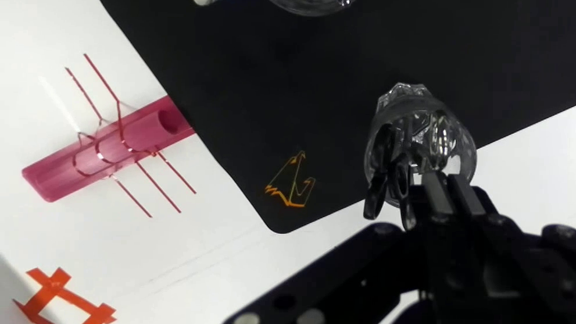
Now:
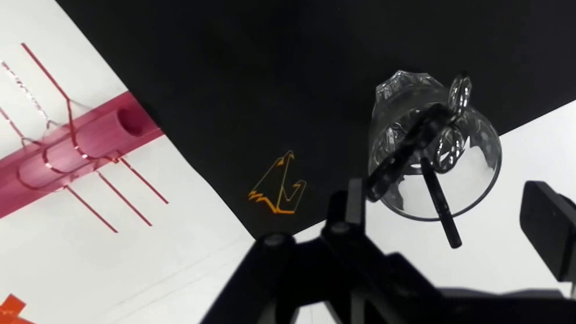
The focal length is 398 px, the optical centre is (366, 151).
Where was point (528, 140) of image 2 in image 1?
[519, 147]
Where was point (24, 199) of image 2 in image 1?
[77, 184]
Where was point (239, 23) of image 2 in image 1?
[262, 40]
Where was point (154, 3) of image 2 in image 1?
[193, 22]
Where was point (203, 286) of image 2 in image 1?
[222, 269]
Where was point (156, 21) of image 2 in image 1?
[193, 38]
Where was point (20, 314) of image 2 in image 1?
[65, 286]
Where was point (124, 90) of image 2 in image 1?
[164, 94]
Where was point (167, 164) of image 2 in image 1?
[197, 159]
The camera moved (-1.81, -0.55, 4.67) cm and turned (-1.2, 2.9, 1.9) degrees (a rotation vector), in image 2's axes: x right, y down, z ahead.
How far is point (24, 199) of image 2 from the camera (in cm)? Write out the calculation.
Same point in image 1: (77, 184)
Lens distortion: small
Corrected for the turn = (77, 184) rotated by (1.2, -2.9, -1.9) degrees = (47, 187)
Parallax in x = 47 − 24 = 23 px
Pixels from centre = 47 − 366 = -319 px
Depth = (focal length × move right − pixels from centre × move ahead) / parallax = (398 × (-1.81) − (-319) × 4.67) / 23 = (-720.38 − (-1489.73)) / 23 = 769.35 / 23 = 33.5 cm
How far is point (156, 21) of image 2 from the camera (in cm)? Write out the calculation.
Same point in image 1: (193, 38)
Lens distortion: small
Corrected for the turn = (193, 38) rotated by (1.2, -2.9, -1.9) degrees = (163, 32)
Parallax in y = 32 − 21 = 11 px
Pixels from centre = 32 − 151 = -119 px
Depth = (focal length × move down − pixels from centre × move ahead) / parallax = (398 × (-0.55) − (-119) × 4.67) / 11 = (-218.9 − (-555.73)) / 11 = 336.83 / 11 = 30.6 cm
